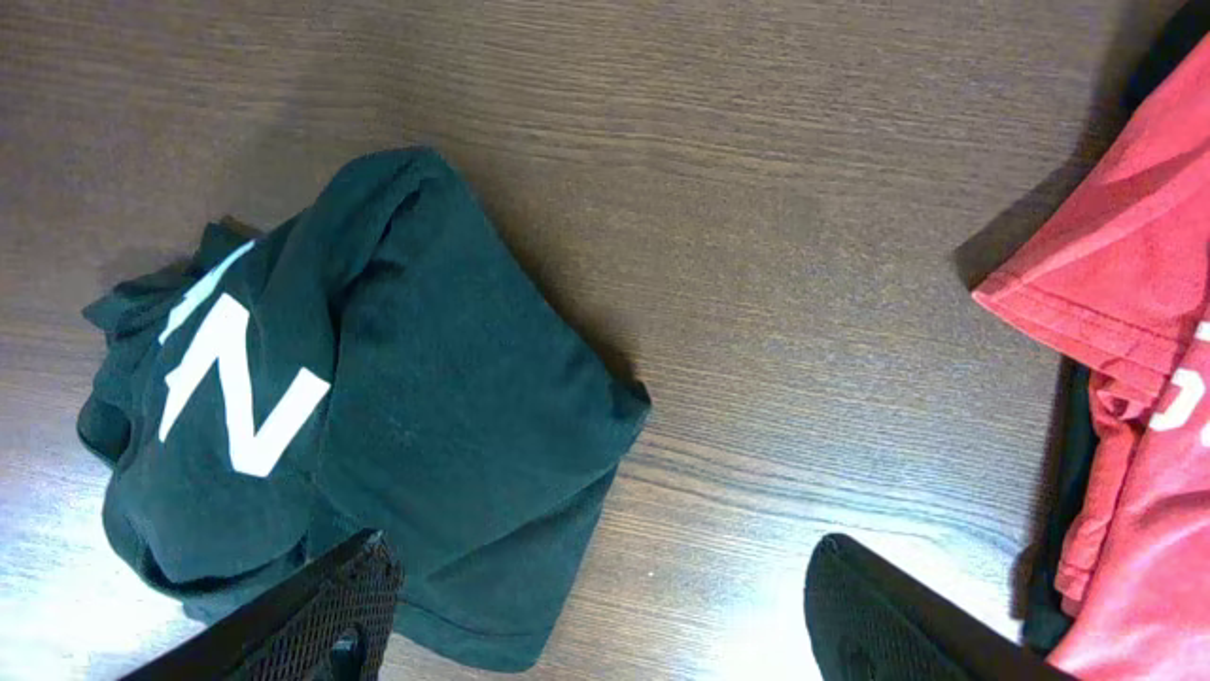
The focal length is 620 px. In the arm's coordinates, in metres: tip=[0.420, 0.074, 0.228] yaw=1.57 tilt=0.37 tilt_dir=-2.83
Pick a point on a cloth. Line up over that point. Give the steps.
Cloth: pixel (350, 384)
Where the gripper would land: (653, 373)
Offset right in the picture ≈ -0.124 m
Offset up in the picture ≈ 0.002 m
Picture right, in the arm's axes = (cos(yaw), sin(yaw)) = (cos(1.57), sin(1.57)) = (0.001, 1.000)
Picture up, in the arm's axes = (-sin(yaw), cos(yaw)) = (-1.000, 0.001)
Move = offset right · picture right + offset up · picture up = -0.124 · (0.001, 1.000) + 0.002 · (-1.000, 0.001) = (-0.002, -0.124) m
New position = tip + move = (0.420, 0.074) + (-0.002, -0.124) = (0.418, -0.050) m
Distance to move = √((-0.002)² + (-0.124)²) = 0.124 m
Lined up before moving (within 0.02 m)? 0.124 ≥ 0.02, so no
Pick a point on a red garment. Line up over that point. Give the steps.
Red garment: pixel (1103, 286)
Where the gripper would land: (653, 373)
Offset right in the picture ≈ 0.209 m
Offset up in the picture ≈ 0.048 m
Picture right, in the arm's axes = (cos(yaw), sin(yaw)) = (cos(1.57), sin(1.57)) = (0.001, 1.000)
Picture up, in the arm's axes = (-sin(yaw), cos(yaw)) = (-1.000, 0.001)
Move = offset right · picture right + offset up · picture up = 0.209 · (0.001, 1.000) + 0.048 · (-1.000, 0.001) = (-0.048, 0.209) m
New position = tip + move = (0.420, 0.074) + (-0.048, 0.209) = (0.372, 0.283) m
Distance to move = √((-0.048)² + 0.209²) = 0.214 m
Lined up before moving (within 0.02 m)? 0.214 ≥ 0.02, so no
